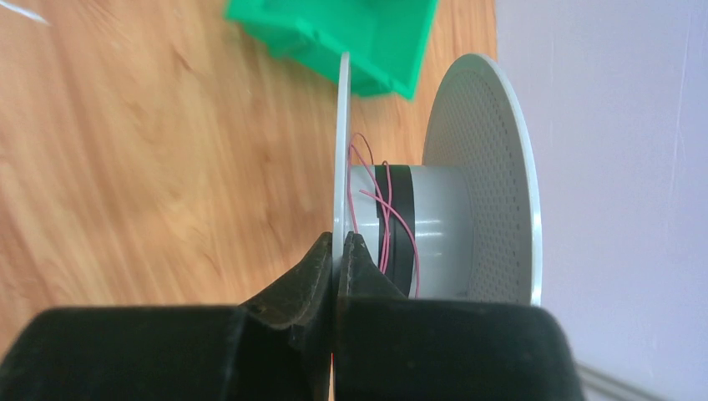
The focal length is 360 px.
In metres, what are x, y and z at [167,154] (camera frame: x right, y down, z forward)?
(-0.151, -0.036, 0.295)

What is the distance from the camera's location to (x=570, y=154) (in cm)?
55.4

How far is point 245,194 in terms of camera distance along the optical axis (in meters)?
0.342

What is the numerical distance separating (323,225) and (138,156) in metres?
0.197

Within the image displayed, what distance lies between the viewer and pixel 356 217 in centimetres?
17.0

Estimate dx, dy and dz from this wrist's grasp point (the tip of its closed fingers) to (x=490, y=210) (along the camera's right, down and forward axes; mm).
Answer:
(67, -13, 7)

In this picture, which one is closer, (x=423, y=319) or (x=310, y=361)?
(x=423, y=319)

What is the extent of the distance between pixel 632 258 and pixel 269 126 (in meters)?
0.559

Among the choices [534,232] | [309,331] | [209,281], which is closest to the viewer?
[309,331]

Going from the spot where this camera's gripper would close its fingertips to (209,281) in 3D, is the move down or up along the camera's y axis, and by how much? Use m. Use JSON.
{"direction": "down", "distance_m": 0.059}

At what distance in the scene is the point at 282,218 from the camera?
0.372 meters

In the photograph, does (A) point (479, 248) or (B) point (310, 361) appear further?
(A) point (479, 248)

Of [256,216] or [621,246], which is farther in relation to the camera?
[621,246]

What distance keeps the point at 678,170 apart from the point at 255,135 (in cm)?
53.4

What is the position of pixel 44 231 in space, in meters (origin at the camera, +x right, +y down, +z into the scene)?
(-0.216, 0.024, 0.250)

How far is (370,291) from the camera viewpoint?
84 mm

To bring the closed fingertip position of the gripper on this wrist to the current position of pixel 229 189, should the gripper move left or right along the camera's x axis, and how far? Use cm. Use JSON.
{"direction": "left", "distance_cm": 10.6}

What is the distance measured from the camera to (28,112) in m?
0.237

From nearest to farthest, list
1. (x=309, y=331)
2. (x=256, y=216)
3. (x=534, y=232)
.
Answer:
(x=309, y=331)
(x=534, y=232)
(x=256, y=216)

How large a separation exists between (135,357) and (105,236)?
0.979ft

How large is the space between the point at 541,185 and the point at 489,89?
517 millimetres

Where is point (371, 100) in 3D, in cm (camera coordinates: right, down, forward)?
(2.6, -11.7, 42.9)

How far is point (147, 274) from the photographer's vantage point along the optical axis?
297 mm

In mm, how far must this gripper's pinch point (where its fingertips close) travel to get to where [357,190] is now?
36

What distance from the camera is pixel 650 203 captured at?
0.496 metres

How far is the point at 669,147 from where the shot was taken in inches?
18.22

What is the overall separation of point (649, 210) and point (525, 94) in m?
0.244
